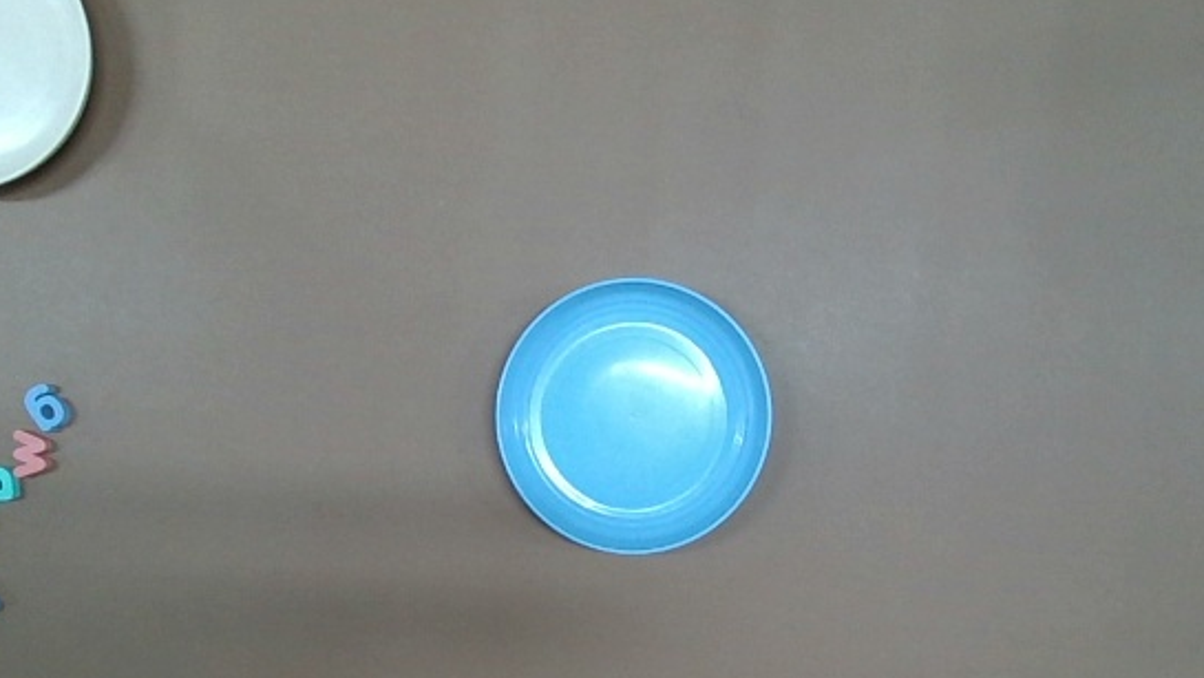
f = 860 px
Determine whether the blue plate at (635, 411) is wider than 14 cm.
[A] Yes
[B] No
[A]
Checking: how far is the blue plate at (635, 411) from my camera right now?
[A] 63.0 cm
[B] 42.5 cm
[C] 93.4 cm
[A]
